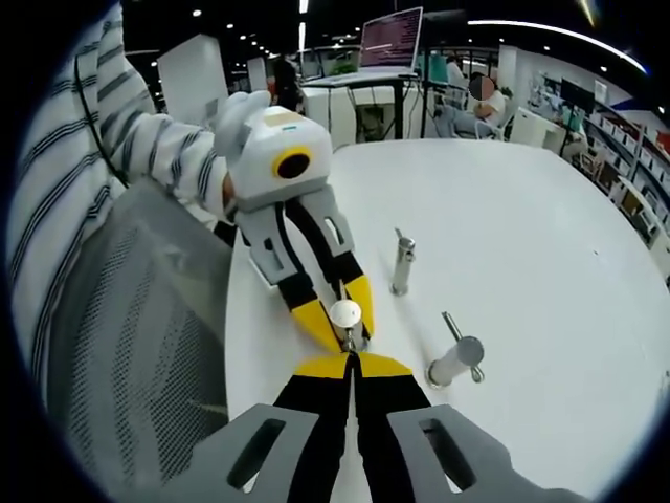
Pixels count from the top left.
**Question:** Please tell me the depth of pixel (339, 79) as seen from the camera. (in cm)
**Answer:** 46.8 centimetres

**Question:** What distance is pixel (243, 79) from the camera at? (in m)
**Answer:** 3.572 metres

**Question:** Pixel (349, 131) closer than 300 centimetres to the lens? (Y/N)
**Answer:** Y

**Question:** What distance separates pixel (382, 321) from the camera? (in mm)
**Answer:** 194 millimetres

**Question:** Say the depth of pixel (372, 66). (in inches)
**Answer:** 22.3 inches

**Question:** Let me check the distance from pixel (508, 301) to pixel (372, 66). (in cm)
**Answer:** 81.3 centimetres

